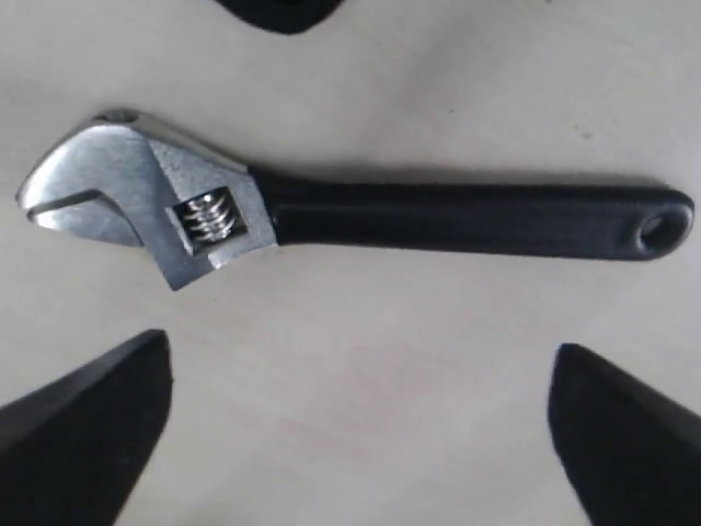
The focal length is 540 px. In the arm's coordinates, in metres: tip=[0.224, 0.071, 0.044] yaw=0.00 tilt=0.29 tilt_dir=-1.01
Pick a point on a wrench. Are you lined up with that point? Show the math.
Wrench: pixel (363, 208)
Where the gripper would land: (325, 248)
Error right in the picture ≈ 0.010 m
Error up in the picture ≈ 0.018 m
Picture right, in the arm's axes = (cos(yaw), sin(yaw)) = (cos(0.00), sin(0.00)) = (1.000, 0.000)
Picture up, in the arm's axes = (-sin(yaw), cos(yaw)) = (0.000, 1.000)
Move = error right * picture right + error up * picture up = 0.010 * (1.000, 0.000) + 0.018 * (0.000, 1.000) = (0.010, 0.018) m
Target = tip + move = (0.224, 0.071) + (0.010, 0.018) = (0.234, 0.089) m
Length of the move = sqrt(0.010^2 + 0.018^2) = 0.021 m
Lined up (within 0.02 m)? 0.021 >= 0.02, so no
